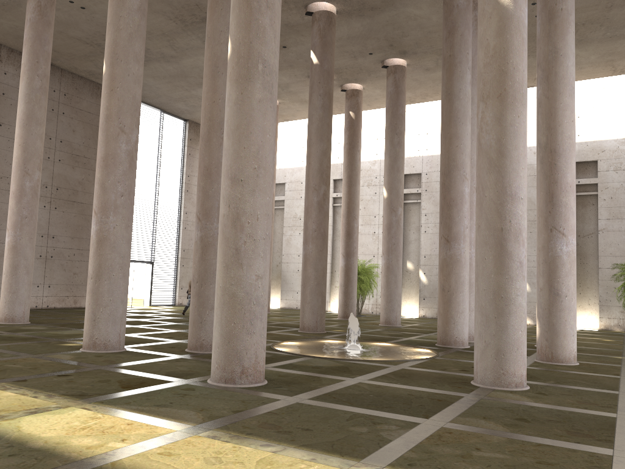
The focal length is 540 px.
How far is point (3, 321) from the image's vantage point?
618 inches

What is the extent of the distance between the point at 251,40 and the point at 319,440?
580 cm

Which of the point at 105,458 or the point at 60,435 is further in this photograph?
the point at 60,435

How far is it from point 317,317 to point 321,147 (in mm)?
5322

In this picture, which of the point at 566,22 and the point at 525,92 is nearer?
the point at 525,92

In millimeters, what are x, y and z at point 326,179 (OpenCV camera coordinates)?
(433, -1722, 17064)

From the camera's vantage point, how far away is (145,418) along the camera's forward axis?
227 inches

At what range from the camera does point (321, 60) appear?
17317 millimetres

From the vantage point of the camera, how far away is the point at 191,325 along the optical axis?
11.3 m

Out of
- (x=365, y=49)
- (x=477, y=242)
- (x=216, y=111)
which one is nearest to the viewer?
(x=477, y=242)

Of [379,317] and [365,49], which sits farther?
[379,317]

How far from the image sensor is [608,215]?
76.5 feet

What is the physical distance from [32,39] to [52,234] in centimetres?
950

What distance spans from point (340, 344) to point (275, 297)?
18.2m

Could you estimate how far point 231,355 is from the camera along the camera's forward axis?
773 centimetres

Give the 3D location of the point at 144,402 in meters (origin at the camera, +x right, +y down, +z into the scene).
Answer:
(-2.03, 2.02, 6.53)

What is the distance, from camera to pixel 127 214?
1108 centimetres

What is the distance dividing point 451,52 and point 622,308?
14636 millimetres

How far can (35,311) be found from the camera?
21.4m

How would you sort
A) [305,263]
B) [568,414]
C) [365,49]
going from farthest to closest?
[365,49]
[305,263]
[568,414]

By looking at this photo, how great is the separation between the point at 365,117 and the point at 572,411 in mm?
24626

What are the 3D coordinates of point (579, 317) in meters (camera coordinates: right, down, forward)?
(11.68, 3.64, 23.68)

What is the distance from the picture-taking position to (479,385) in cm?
847
